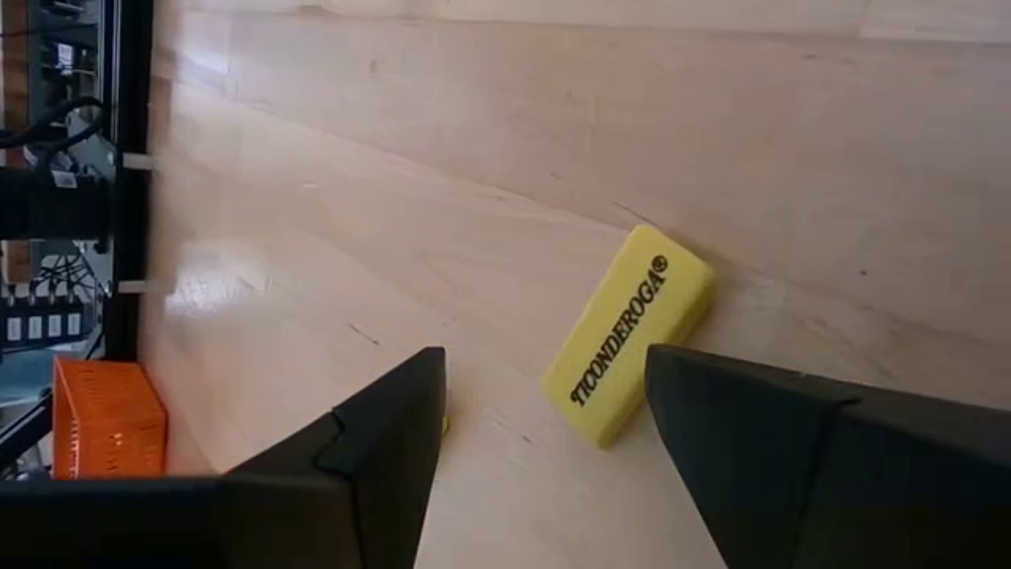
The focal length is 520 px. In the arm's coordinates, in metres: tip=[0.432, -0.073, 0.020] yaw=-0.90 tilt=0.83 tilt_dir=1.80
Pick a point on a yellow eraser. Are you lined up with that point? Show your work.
Yellow eraser: at (627, 334)
Where the gripper would land if lowered vertically: (600, 357)
Gap right in the image ~ 0.006 m
Gap up in the image ~ 0.006 m
Image right, in the arm's axes = (cos(yaw), sin(yaw)) = (cos(-0.90), sin(-0.90)) = (0.622, -0.783)
Image up, in the arm's axes = (-sin(yaw), cos(yaw)) = (0.783, 0.622)
Move = gap right * image right + gap up * image up = 0.006 * (0.622, -0.783) + 0.006 * (0.783, 0.622) = (0.008, -0.001) m
Goal = tip + move = (0.432, -0.073) + (0.008, -0.001) = (0.440, -0.074) m
Length of the move = sqrt(0.008**2 + (-0.001)**2) = 0.008 m
Lined up (within 0.02 m)? 0.008 < 0.02, so yes
